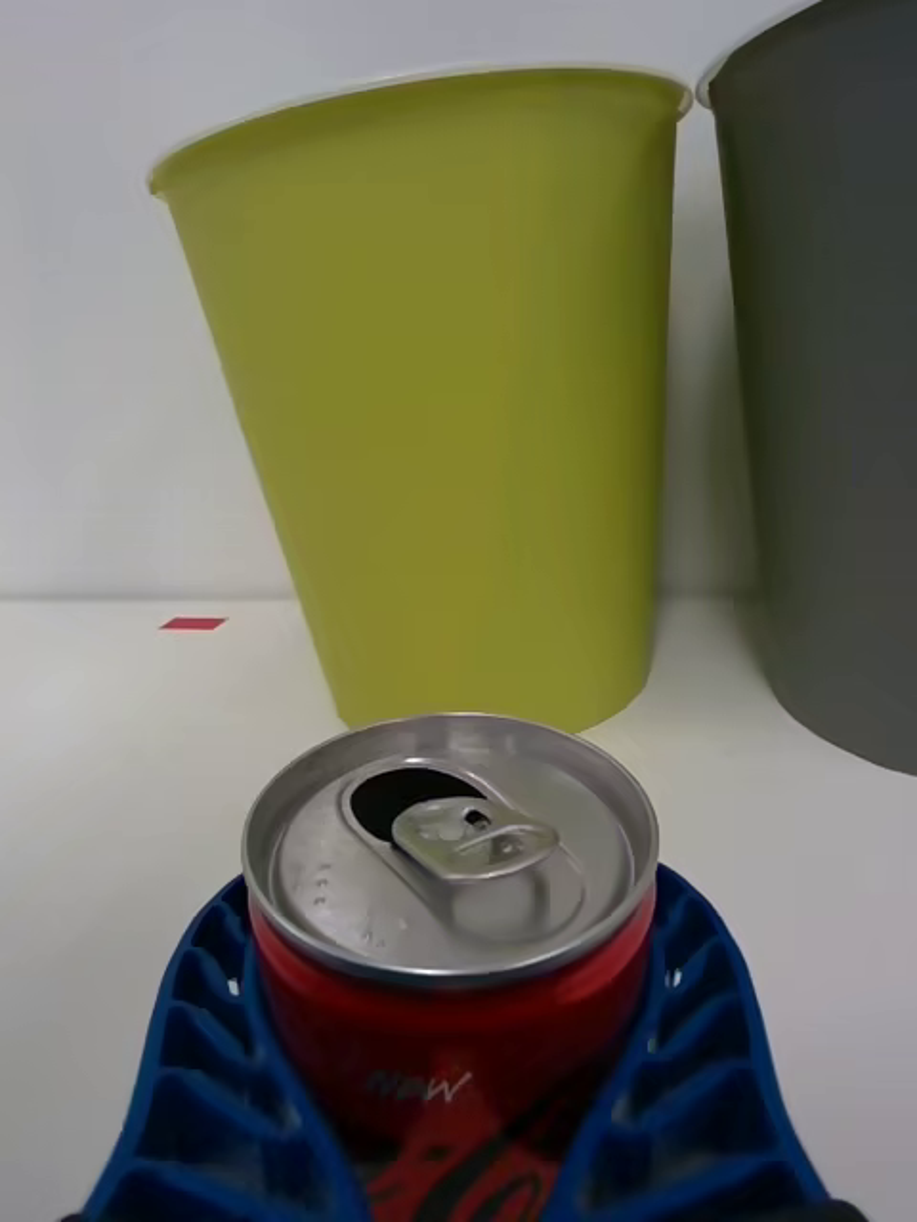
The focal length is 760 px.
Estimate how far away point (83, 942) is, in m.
0.238
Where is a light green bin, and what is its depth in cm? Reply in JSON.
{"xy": [444, 367], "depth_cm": 24.2}
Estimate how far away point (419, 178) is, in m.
0.214
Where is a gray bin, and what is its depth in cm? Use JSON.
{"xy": [816, 138], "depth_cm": 19.7}
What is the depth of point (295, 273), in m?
0.237
